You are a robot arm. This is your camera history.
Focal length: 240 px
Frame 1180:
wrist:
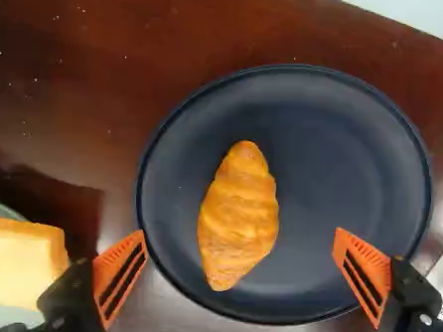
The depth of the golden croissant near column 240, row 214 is 18 cm.
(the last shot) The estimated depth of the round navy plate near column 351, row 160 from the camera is 19 cm.
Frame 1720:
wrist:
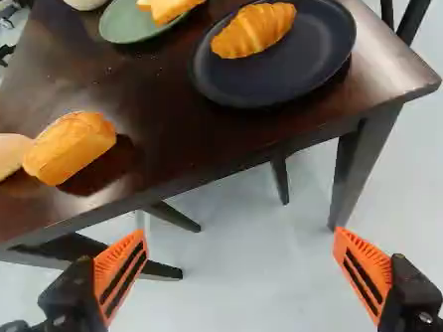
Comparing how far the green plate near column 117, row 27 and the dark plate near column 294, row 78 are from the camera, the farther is the green plate.
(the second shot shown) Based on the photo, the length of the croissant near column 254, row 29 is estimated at 12 cm.
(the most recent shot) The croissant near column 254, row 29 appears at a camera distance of 36 cm.
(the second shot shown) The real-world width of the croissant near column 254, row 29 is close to 7 cm.
